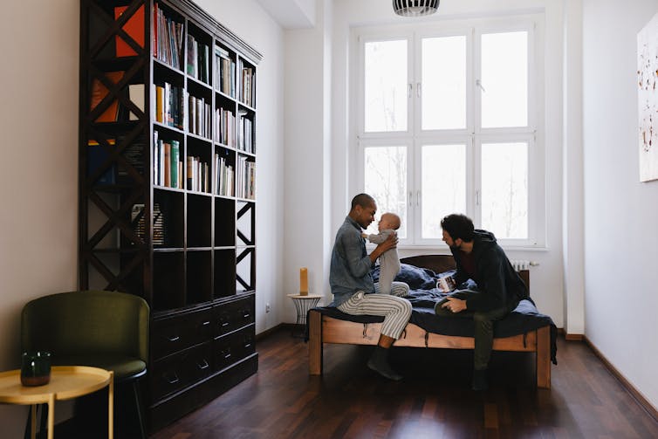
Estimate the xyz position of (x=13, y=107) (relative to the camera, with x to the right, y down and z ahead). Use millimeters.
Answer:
(-1446, -512, 2764)

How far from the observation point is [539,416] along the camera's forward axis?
337 cm

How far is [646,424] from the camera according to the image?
3232mm

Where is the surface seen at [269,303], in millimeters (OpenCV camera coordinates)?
(-587, 823, 5922)

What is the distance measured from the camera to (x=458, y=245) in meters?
4.19

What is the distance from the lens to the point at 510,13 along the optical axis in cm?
637

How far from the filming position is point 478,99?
6.47 metres

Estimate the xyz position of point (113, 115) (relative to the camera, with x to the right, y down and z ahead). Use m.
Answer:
(-1.13, -0.55, 3.18)

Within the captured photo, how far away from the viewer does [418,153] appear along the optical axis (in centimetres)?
663

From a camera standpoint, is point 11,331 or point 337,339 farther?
point 337,339

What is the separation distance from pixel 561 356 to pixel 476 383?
1482 mm

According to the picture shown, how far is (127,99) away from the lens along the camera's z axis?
3143 mm

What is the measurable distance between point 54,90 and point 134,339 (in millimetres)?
1303

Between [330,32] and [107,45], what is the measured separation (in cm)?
358

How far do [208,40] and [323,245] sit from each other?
283 centimetres

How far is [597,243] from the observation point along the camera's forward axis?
506 cm

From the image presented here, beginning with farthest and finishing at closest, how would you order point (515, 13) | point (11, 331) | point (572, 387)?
1. point (515, 13)
2. point (572, 387)
3. point (11, 331)

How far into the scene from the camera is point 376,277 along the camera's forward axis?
5.55 meters

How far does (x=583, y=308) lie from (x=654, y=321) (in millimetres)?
2520

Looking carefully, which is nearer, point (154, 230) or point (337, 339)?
point (154, 230)

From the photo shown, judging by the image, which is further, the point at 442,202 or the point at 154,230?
the point at 442,202

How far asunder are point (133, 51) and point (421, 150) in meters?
3.99

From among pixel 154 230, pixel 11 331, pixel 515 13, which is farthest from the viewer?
pixel 515 13
